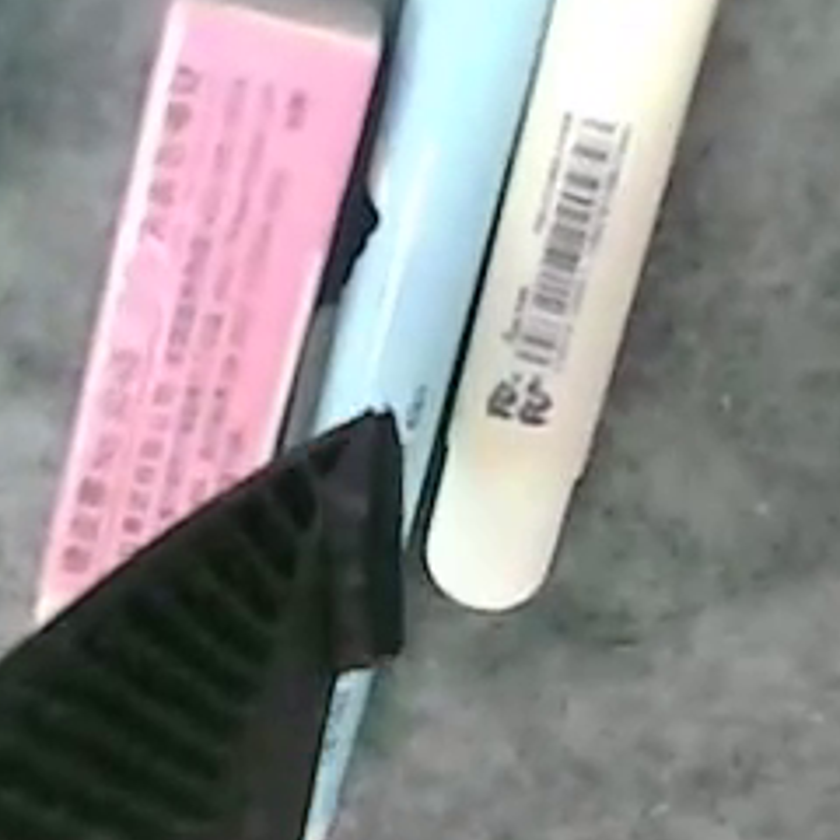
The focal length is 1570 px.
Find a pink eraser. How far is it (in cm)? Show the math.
Position in the image: (197, 292)
Endpoints: (104, 288), (316, 336)
Span in pixels = √((316 - 104)² + (336 - 288)²) = 217 px
Actual span ≈ 1.7 cm
Distance = focal length × actual span / span in pixels = 1570 × 1.7 / 217 = 12.3 cm
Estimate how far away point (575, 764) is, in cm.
15.6
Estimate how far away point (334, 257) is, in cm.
12.6
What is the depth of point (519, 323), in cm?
12.7
